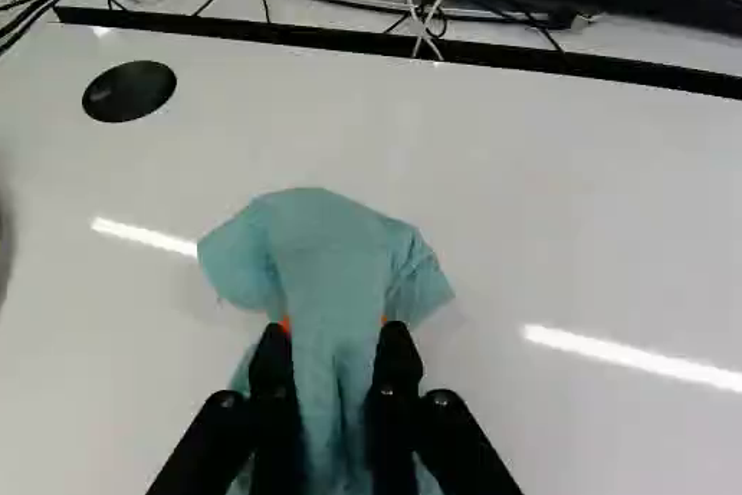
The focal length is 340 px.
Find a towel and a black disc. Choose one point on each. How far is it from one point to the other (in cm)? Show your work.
Towel: at (332, 255), depth ≈ 15.4 cm
Black disc: at (130, 91), depth ≈ 31.7 cm
Difference across the image ≈ 24.1 cm
Depth difference = 31.7 - 15.4 = 16.3 cm
Total distance = √(difference across the image² + depth difference²) = √(24.1² + 16.3²) = 29.1 cm
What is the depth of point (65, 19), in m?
0.401
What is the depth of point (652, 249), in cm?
22.0
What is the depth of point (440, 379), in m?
0.189
